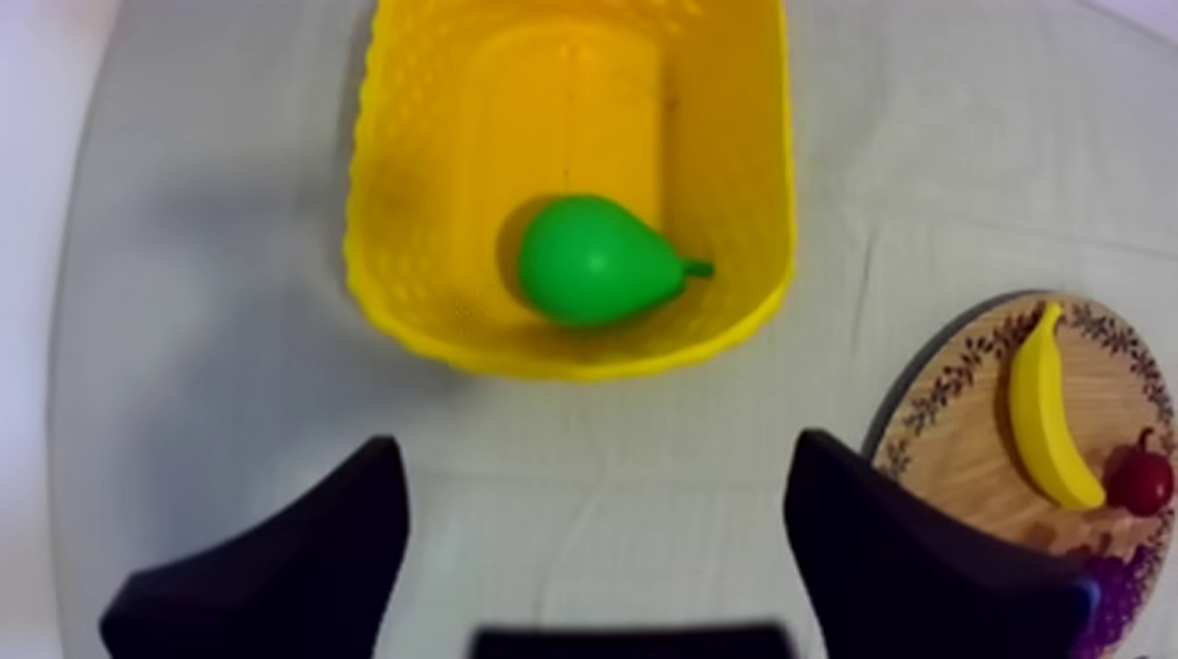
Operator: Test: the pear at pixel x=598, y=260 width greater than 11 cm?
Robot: No
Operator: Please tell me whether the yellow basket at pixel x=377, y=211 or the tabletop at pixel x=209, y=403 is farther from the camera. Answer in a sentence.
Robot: Of the yellow basket at pixel x=377, y=211 and the tabletop at pixel x=209, y=403, the more distant from the viewpoint is the tabletop.
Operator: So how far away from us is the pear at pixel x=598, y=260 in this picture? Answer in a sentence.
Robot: From where the picture was taken, the pear at pixel x=598, y=260 is about 32.9 cm away.
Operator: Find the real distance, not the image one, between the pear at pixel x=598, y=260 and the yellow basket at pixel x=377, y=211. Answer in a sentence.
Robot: Measured point to point, the pear at pixel x=598, y=260 and the yellow basket at pixel x=377, y=211 are 10.9 cm apart.
